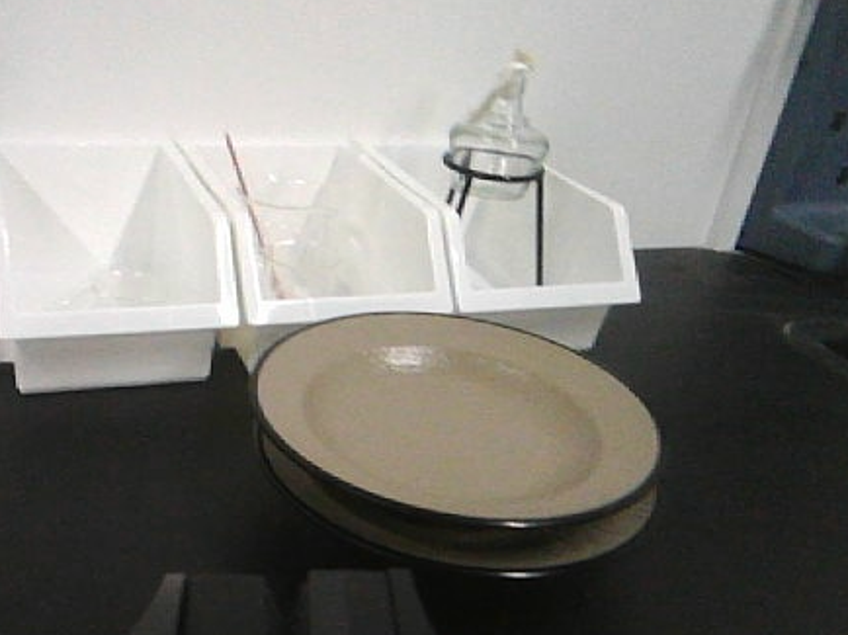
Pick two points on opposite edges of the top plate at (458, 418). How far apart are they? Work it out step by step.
Actual span ~ 21.8 cm
Opposite edges: (254, 378), (658, 458)
Apparent span = sqrt((658 - 254)**2 + (458 - 378)**2) = 412 px
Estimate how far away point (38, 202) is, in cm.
77.0
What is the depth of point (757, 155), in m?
0.977
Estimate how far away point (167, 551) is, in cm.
51.1
